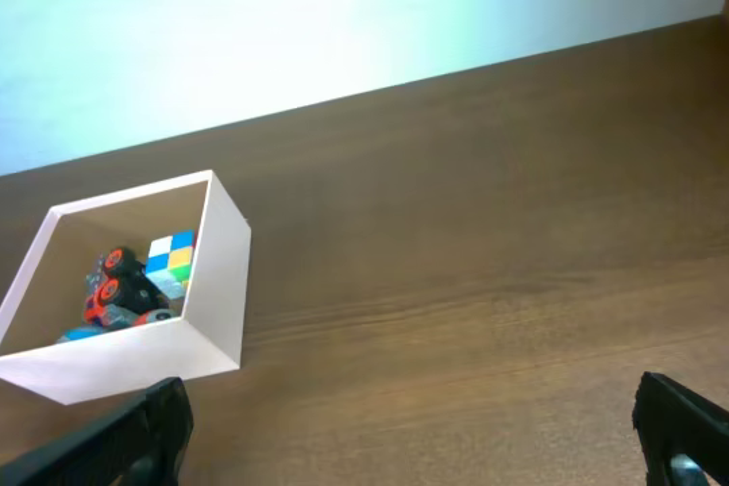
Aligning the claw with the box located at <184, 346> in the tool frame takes 8 in to the left and 7 in down.
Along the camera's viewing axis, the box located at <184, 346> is 15 in out.
